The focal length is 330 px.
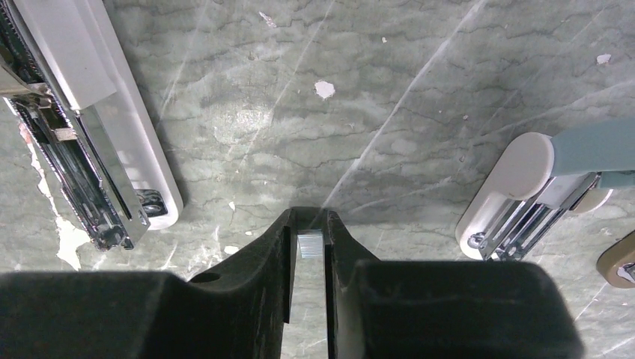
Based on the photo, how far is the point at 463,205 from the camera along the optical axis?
0.485ft

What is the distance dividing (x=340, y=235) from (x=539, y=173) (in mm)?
72

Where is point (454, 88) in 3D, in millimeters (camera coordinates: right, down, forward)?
(48, -33, 119)

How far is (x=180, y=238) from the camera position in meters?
0.161

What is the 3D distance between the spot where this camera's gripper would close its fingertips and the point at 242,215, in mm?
32

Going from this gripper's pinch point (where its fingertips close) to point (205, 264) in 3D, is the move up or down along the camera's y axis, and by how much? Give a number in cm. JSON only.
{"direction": "down", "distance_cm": 2.7}

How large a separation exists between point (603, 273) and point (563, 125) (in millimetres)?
93

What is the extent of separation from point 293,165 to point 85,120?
0.073 metres

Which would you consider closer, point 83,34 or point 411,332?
point 411,332

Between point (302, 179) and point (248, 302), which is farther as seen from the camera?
point (302, 179)

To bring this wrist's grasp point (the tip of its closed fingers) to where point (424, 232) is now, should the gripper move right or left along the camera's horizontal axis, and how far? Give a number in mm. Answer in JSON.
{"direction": "right", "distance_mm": 54}

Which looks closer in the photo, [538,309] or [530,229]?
[538,309]

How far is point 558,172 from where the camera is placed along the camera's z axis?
0.106 meters

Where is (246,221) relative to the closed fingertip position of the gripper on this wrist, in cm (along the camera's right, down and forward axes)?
(-3.1, 0.2, 0.5)

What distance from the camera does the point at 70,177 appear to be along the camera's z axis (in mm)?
108

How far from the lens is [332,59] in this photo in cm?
11.4

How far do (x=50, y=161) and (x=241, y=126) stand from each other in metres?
0.063

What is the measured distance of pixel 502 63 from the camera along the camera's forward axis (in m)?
0.114

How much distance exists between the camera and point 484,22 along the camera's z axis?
107 millimetres

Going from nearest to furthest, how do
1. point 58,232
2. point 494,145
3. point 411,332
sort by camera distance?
point 411,332 < point 494,145 < point 58,232

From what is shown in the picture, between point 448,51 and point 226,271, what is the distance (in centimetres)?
10.0

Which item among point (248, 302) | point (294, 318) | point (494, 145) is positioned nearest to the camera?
point (248, 302)

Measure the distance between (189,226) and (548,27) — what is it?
16.6 cm

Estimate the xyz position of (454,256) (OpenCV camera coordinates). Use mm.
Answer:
(67, 40, 165)

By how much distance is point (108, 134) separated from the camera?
0.110 m

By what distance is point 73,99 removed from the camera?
94 mm

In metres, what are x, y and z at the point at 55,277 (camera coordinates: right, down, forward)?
(-0.028, 0.011, 0.034)
